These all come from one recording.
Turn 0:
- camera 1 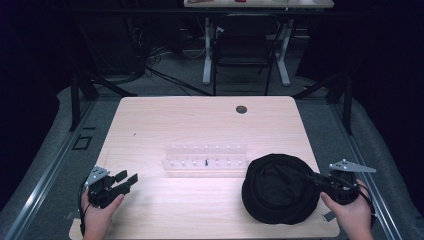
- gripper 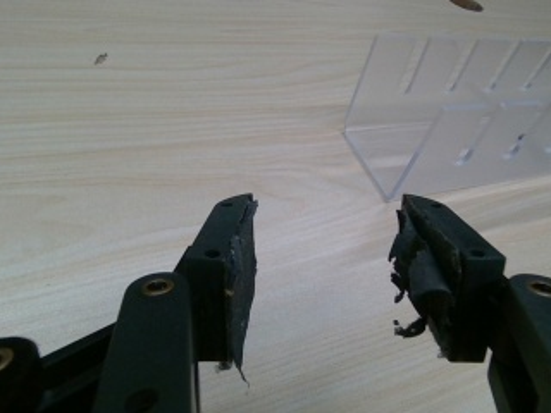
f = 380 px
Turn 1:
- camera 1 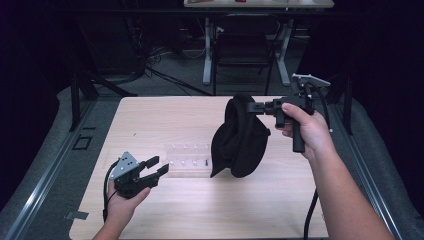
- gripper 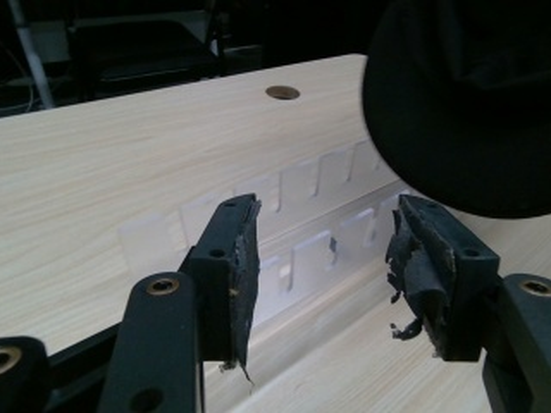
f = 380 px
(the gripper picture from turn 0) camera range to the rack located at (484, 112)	7 in
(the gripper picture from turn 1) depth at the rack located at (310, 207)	12 in
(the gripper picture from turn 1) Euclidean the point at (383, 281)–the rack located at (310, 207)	3 in
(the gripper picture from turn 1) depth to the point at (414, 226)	4 in
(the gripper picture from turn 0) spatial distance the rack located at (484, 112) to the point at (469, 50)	3 in
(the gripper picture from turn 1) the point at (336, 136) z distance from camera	18 in
